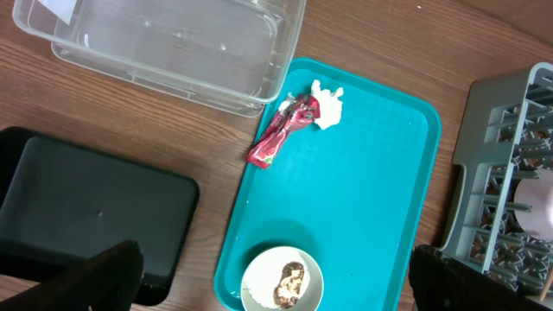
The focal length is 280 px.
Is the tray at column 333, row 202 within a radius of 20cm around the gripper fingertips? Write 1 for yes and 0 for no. 0
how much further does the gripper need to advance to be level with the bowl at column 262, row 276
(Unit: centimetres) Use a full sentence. Looking down the gripper's axis, the fingertips are behind the bowl at column 262, row 276 by 23.2cm.
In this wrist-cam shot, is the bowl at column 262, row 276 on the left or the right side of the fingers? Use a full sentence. Aligning the TCP with the bowl at column 262, row 276 requires a shift to the left.
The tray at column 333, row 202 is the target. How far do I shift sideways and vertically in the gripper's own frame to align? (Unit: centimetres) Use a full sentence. To center the tray at column 333, row 202 on the tool axis, the gripper moves 9.3cm right and 20.1cm down.
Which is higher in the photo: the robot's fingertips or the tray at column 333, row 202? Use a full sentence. The tray at column 333, row 202 is higher in the photo.
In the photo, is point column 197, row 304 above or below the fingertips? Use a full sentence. Point column 197, row 304 appears below the fingertips in the photo.
